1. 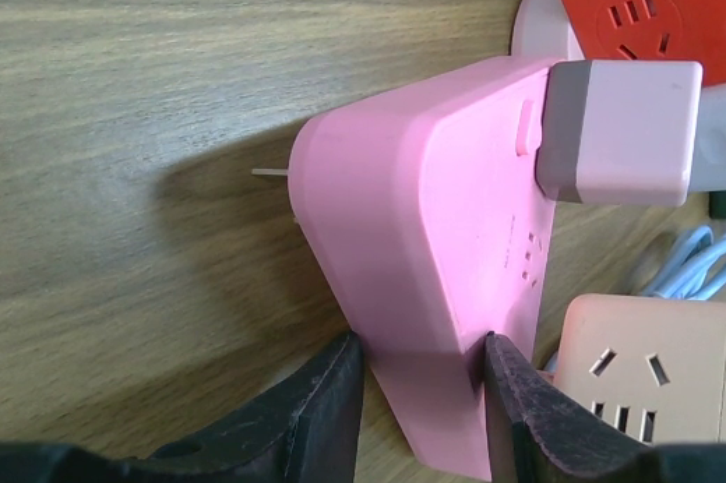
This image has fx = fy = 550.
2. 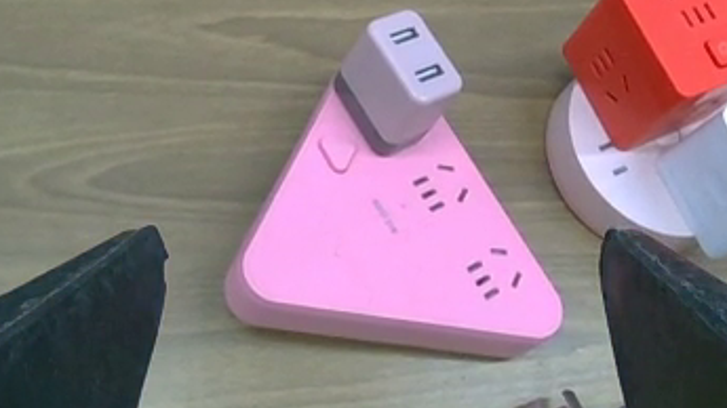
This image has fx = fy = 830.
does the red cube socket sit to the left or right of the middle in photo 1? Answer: right
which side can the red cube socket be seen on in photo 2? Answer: right
